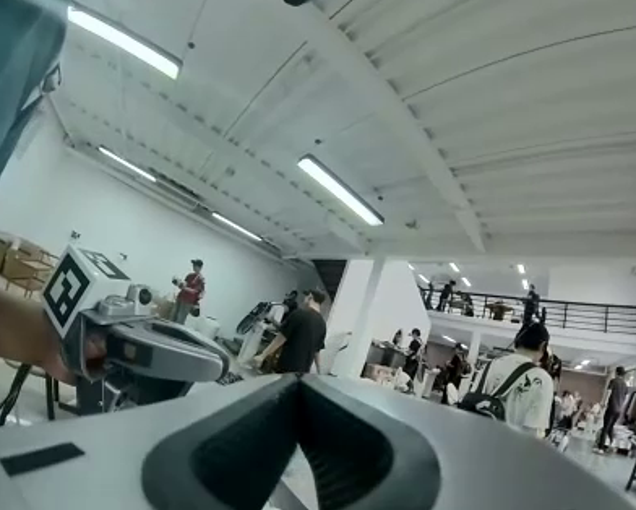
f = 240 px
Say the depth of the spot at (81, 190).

333.9 cm.

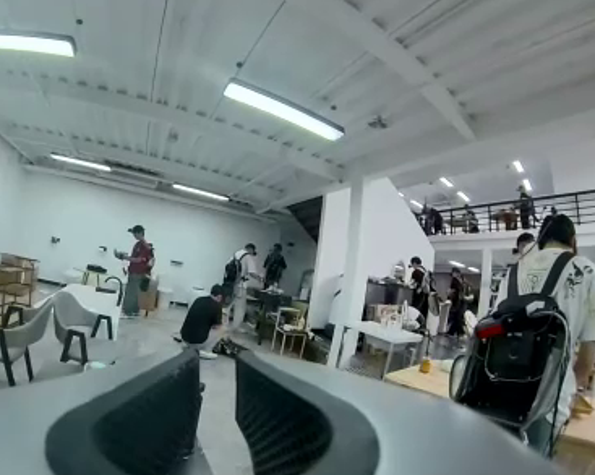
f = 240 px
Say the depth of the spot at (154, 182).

402.1 cm.

